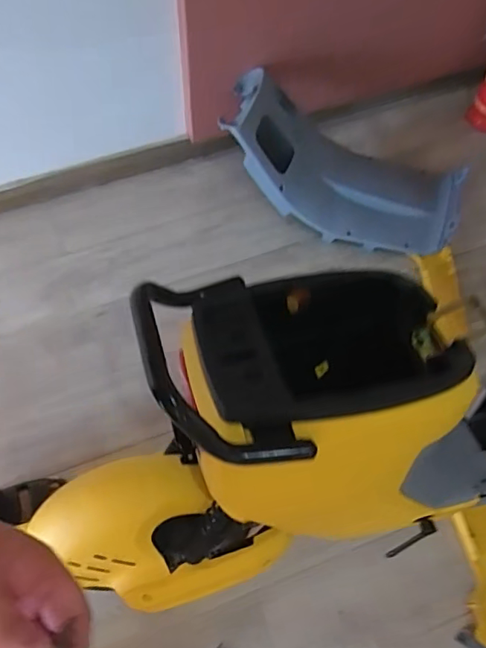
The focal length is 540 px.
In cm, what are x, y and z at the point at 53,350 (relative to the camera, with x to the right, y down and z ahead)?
(-48.1, 7.1, 134.2)

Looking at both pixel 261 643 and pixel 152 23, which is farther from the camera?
pixel 152 23

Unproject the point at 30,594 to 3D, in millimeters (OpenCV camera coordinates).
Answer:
(-113, 144, 266)

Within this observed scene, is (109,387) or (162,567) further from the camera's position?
(109,387)

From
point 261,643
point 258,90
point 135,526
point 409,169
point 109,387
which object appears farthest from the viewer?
point 409,169

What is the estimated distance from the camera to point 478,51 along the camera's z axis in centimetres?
168.0

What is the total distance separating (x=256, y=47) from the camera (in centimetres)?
145.8

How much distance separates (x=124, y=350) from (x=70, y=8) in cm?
75.2

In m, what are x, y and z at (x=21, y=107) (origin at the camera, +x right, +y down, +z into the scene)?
(-0.553, -0.529, 1.379)

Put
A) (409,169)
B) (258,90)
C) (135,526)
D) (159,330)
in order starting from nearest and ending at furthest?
(159,330)
(135,526)
(258,90)
(409,169)

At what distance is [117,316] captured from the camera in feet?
4.601

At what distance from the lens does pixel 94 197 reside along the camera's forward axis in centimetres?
156.6

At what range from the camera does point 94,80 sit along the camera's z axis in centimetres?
138.4

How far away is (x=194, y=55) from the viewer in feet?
4.699

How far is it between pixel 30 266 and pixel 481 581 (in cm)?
132.9

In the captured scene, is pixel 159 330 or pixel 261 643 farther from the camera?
pixel 261 643

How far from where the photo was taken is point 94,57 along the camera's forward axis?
1333 mm

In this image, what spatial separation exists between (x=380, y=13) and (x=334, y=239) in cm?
56.9

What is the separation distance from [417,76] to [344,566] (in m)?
1.414

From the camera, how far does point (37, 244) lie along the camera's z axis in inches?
58.49

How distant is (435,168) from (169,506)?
48.34 inches

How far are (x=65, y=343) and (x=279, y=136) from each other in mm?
760

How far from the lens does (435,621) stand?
1040 millimetres
